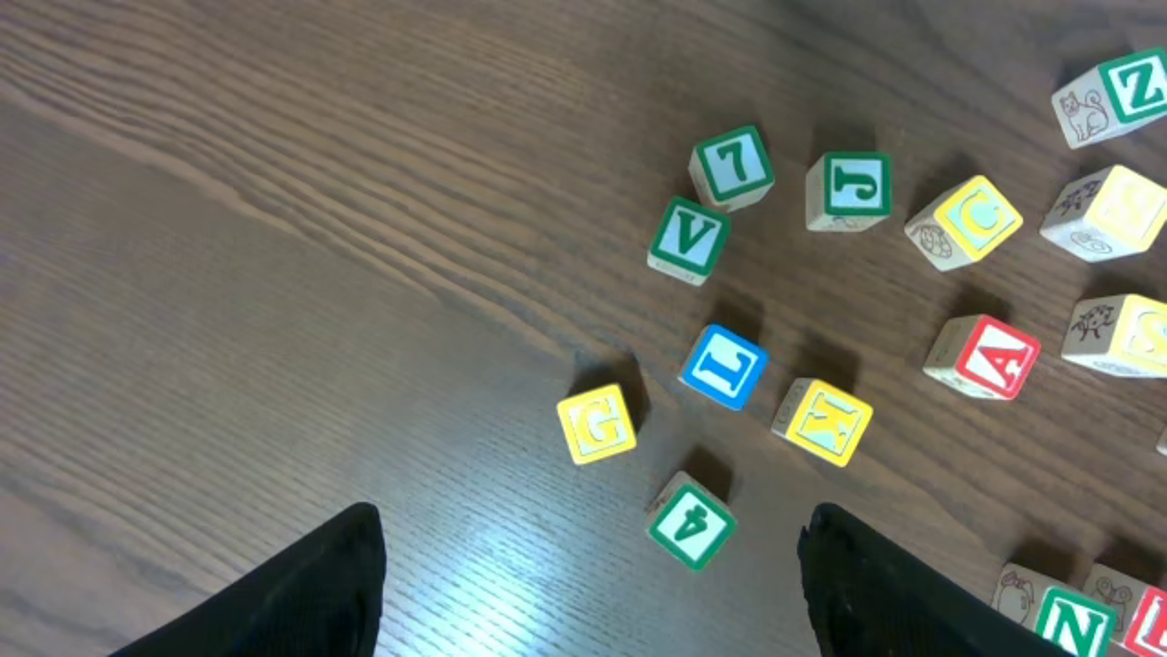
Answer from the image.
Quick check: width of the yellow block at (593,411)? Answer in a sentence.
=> It measures about 29 mm.
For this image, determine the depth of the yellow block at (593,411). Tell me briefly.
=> Depth: 271 mm.
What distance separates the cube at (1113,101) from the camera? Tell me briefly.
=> Roughly 265 mm.
